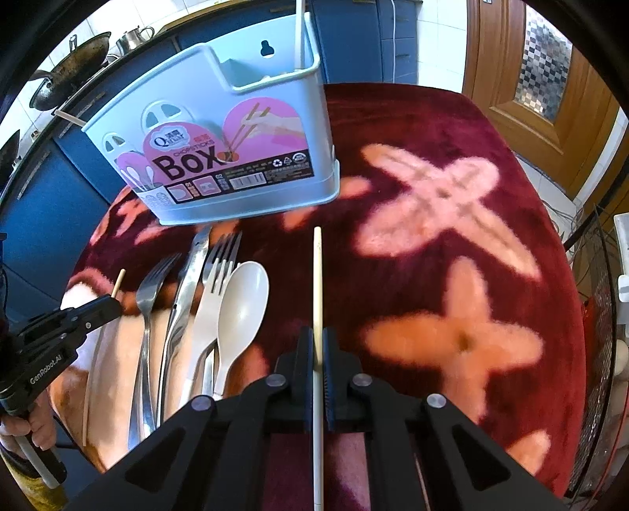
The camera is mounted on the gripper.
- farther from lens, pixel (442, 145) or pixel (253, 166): pixel (442, 145)
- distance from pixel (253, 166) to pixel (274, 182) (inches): 0.8
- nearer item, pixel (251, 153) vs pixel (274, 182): pixel (251, 153)
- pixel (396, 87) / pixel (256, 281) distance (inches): 14.2
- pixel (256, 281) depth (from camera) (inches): 5.4
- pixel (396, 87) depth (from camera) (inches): 10.9
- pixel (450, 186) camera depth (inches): 6.6
